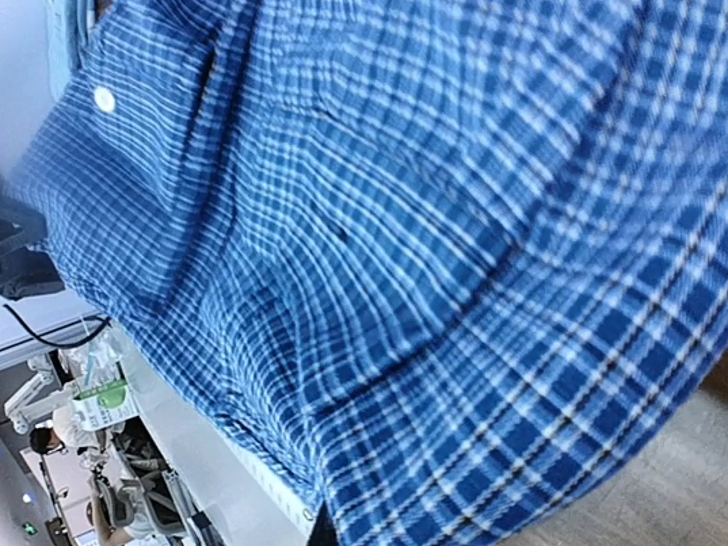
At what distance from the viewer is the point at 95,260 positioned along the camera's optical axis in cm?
18.9

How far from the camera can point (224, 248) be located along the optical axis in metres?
0.172

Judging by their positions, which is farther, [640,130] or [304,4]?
[304,4]

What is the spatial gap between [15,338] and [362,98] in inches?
31.29

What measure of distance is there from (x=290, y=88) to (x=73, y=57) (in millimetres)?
362

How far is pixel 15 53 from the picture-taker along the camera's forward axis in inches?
18.20

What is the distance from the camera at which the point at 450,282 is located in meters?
0.101

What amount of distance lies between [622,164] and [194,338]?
16.7cm

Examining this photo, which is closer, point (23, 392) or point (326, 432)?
point (326, 432)

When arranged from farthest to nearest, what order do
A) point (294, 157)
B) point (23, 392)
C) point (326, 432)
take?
1. point (23, 392)
2. point (294, 157)
3. point (326, 432)

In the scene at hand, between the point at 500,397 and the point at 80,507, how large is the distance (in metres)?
4.186

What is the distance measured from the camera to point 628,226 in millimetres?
76

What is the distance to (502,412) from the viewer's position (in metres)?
0.082

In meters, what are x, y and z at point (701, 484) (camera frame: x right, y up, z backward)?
(0.085, -0.053, -0.086)

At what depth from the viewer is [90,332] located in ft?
2.340

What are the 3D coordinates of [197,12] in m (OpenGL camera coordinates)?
(-0.060, 0.094, -0.140)

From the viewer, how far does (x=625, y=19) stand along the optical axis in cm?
6.6

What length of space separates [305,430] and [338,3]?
11.5 cm

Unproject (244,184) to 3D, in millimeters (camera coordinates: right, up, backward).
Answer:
(-42, 31, -156)

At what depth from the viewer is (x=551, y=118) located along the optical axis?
8.2 cm

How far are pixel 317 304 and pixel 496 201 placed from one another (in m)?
0.059

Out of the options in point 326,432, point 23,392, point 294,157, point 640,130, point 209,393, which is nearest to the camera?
point 640,130

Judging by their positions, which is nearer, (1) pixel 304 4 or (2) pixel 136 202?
(1) pixel 304 4
